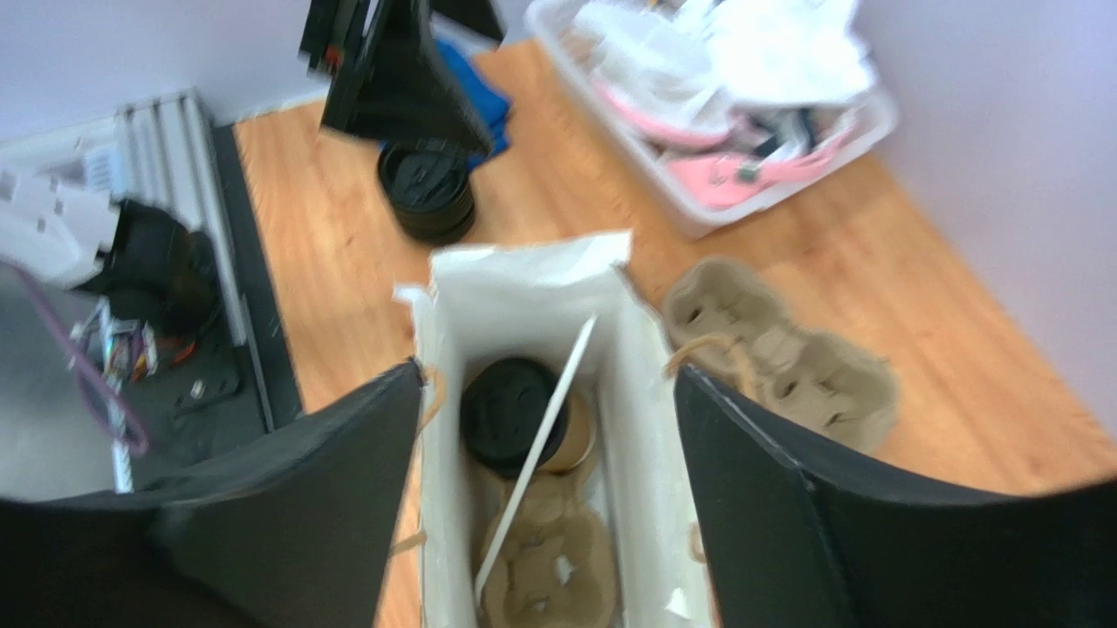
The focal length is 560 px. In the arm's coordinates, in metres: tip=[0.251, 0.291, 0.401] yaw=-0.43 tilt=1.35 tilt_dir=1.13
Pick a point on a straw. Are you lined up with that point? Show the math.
Straw: at (533, 459)
Where the gripper would land if lowered vertically: (529, 524)
Gap right in the image ≈ 0.000 m
Gap up in the image ≈ 0.029 m
Image right, in the arm's axes = (cos(yaw), sin(yaw)) = (cos(-0.43), sin(-0.43)) = (0.909, -0.417)
Image up, in the arm's axes = (-sin(yaw), cos(yaw)) = (0.417, 0.909)
Move = gap right × image right + gap up × image up = 0.000 × (0.909, -0.417) + 0.029 × (0.417, 0.909) = (0.012, 0.026) m
New position = tip + move = (0.251, 0.291) + (0.012, 0.026) = (0.263, 0.317) m
Length of the move = √(0.012² + 0.026²) = 0.029 m
Lined up (within 0.02 m)? 0.029 ≥ 0.02, so no
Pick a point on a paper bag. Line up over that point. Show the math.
Paper bag: at (524, 281)
Where the gripper would land if lowered vertically: (529, 524)
Gap right in the image ≈ -0.009 m
Gap up in the image ≈ 0.113 m
Image right, in the arm's axes = (cos(yaw), sin(yaw)) = (cos(-0.43), sin(-0.43)) = (0.909, -0.417)
Image up, in the arm's axes = (-sin(yaw), cos(yaw)) = (0.417, 0.909)
Move = gap right × image right + gap up × image up = -0.009 × (0.909, -0.417) + 0.113 × (0.417, 0.909) = (0.039, 0.106) m
New position = tip + move = (0.251, 0.291) + (0.039, 0.106) = (0.290, 0.397) m
Length of the move = √(0.039² + 0.106²) = 0.113 m
Lined up to begin with (within 0.02 m)? 0.113 ≥ 0.02, so no
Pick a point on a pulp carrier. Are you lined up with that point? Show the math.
Pulp carrier: at (551, 576)
Where the gripper would land if lowered vertically: (529, 524)
Gap right in the image ≈ 0.019 m
Gap up in the image ≈ -0.037 m
Image right, in the arm's axes = (cos(yaw), sin(yaw)) = (cos(-0.43), sin(-0.43)) = (0.909, -0.417)
Image up, in the arm's axes = (-sin(yaw), cos(yaw)) = (0.417, 0.909)
Move = gap right × image right + gap up × image up = 0.019 × (0.909, -0.417) + (-0.037) × (0.417, 0.909) = (0.002, -0.042) m
New position = tip + move = (0.251, 0.291) + (0.002, -0.042) = (0.253, 0.249) m
Length of the move = √(0.002² + (-0.042)²) = 0.042 m
Lined up (within 0.02 m)? 0.042 ≥ 0.02, so no
